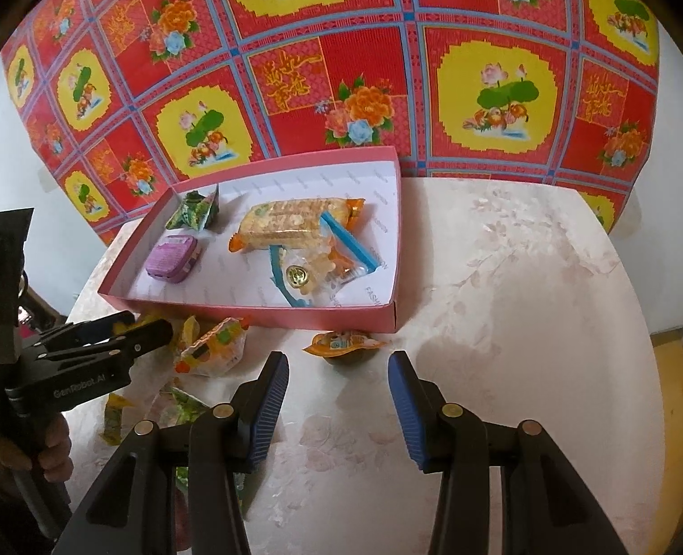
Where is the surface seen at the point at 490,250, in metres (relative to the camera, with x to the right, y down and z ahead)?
(0.108, -0.020, 0.179)

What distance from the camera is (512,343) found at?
0.135m

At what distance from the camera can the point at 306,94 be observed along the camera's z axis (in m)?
0.206

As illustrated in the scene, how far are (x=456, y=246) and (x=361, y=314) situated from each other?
0.319ft

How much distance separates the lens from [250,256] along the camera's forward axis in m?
0.221

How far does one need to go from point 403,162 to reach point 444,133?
0.168 ft

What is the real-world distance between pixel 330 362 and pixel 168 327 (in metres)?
0.122

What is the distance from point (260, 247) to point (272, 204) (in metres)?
0.038

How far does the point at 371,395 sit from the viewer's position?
0.450 ft

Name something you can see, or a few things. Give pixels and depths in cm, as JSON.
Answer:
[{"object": "orange jelly cup", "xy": [344, 344], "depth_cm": 13.6}]

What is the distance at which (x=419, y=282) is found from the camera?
177mm

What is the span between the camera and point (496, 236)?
185 mm

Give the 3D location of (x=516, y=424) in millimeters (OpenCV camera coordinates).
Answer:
(91, 75, 108)

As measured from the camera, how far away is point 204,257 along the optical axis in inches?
9.23

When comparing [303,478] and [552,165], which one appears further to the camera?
[552,165]

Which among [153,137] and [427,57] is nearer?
[427,57]

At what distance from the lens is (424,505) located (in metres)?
0.095

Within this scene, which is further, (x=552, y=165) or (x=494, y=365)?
(x=552, y=165)
